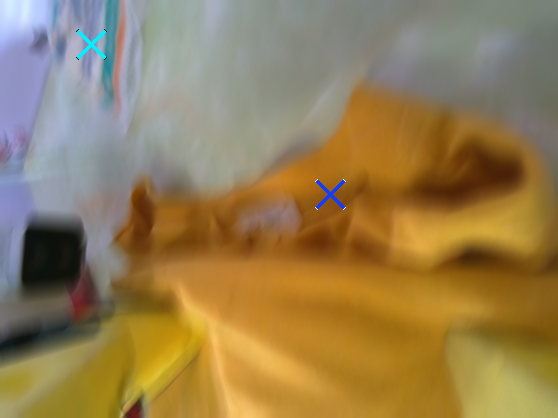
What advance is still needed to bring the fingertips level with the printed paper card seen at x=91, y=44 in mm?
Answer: 192 mm
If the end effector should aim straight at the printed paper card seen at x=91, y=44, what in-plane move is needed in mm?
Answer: 134 mm left, 78 mm up
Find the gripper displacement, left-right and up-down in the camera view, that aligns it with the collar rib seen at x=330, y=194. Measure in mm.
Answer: 16 mm right, 27 mm up
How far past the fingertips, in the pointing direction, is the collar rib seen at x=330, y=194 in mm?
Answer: 42 mm
